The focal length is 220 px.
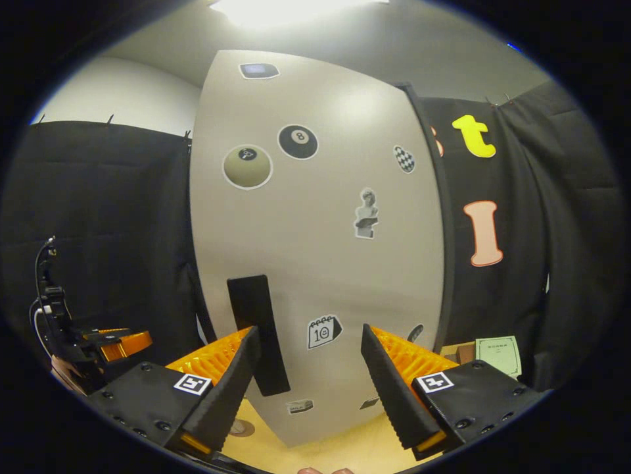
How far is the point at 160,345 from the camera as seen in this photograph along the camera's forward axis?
2.246 feet

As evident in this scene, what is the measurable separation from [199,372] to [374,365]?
0.101m

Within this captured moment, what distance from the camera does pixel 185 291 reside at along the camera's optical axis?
941 millimetres

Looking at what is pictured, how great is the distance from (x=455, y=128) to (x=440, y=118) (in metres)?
0.088

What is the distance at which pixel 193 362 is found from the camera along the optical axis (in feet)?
0.262

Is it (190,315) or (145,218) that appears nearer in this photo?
(145,218)

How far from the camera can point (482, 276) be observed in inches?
27.22

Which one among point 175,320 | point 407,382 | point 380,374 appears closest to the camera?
point 407,382

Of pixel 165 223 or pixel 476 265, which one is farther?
pixel 165 223

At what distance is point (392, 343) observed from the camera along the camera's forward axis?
11.1 centimetres

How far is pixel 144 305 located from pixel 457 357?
1.354 m

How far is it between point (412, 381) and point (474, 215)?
0.937 meters

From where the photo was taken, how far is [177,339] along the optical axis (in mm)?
794

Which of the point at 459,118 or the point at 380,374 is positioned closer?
the point at 380,374

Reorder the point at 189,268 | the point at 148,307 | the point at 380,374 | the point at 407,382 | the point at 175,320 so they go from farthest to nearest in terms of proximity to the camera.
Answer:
the point at 189,268 > the point at 175,320 > the point at 148,307 > the point at 380,374 > the point at 407,382

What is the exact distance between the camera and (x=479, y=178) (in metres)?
0.707

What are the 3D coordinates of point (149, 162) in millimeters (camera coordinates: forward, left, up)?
(774, 861, 449)

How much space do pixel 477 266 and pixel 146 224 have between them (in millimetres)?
1538

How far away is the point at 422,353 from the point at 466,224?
874mm

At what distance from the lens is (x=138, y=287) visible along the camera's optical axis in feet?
2.205

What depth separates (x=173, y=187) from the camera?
0.944m

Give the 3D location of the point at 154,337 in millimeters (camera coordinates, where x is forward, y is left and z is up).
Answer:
(666, 769, -540)

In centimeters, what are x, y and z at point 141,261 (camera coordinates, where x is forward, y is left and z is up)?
(71.7, 80.3, -12.3)
